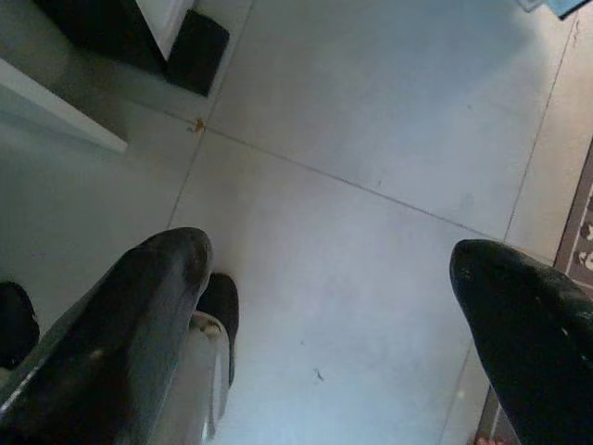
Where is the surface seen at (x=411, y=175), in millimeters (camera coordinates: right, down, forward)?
(196, -75, 637)

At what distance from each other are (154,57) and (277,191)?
0.868 feet

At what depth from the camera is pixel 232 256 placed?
1.998ft

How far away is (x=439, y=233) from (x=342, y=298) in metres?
0.204

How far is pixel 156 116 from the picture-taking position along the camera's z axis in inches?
23.45

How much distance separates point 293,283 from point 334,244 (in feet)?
0.305

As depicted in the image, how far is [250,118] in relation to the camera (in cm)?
61.0

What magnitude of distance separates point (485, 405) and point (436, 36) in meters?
0.649

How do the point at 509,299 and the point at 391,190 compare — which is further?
the point at 391,190

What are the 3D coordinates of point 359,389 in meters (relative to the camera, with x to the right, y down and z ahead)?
(0.107, 0.285, 0.633)

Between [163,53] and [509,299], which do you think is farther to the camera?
[163,53]

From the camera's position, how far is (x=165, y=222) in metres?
0.619

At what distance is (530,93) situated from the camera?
0.671 m

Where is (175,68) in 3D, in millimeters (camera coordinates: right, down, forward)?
(-188, -237, 583)

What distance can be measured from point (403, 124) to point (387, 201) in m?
0.134

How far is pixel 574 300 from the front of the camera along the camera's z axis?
6.4 cm

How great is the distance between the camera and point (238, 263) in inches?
24.08

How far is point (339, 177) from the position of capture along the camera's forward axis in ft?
2.040

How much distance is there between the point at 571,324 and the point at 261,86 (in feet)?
1.999

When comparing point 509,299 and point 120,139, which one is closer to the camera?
point 509,299

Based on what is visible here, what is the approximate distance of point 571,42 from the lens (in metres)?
0.685
